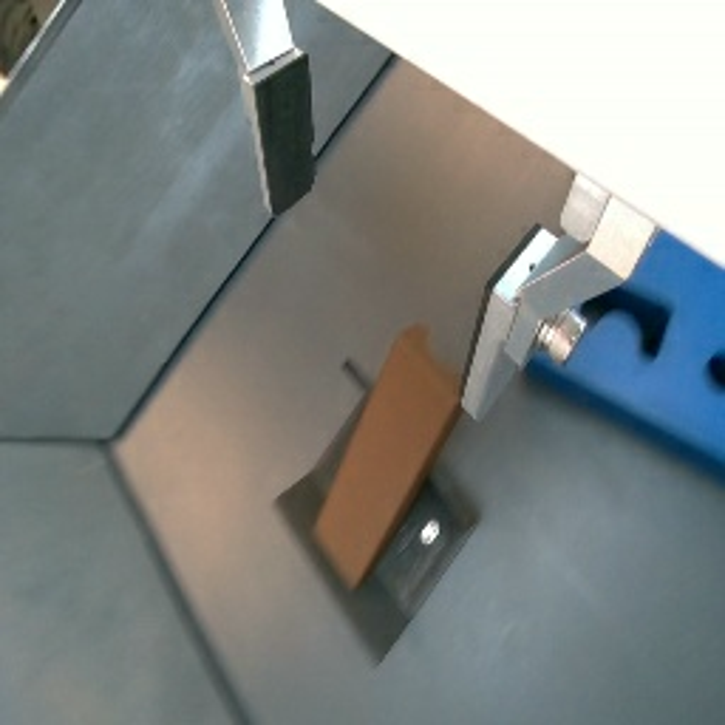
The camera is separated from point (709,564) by 0.293 meters.
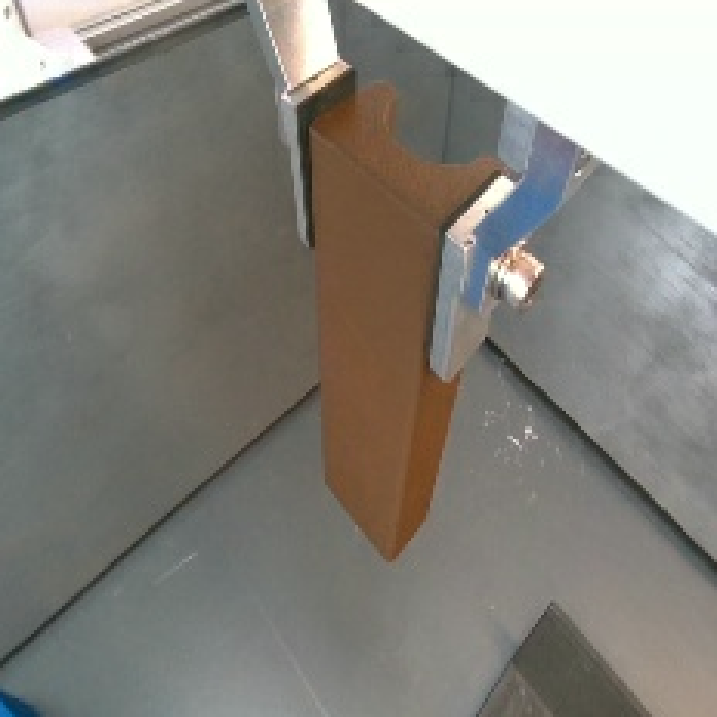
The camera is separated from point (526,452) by 0.380 meters.
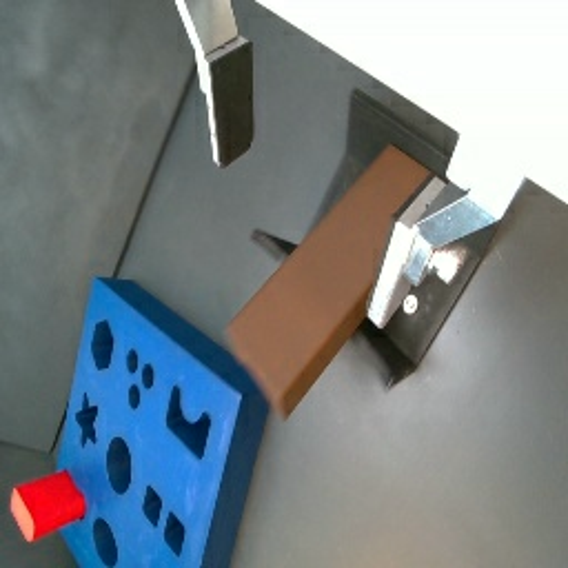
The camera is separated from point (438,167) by 0.225 meters.
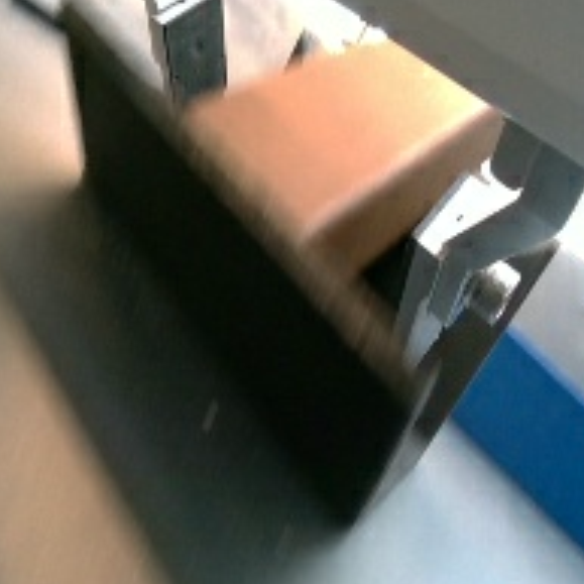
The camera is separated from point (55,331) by 0.092 meters.
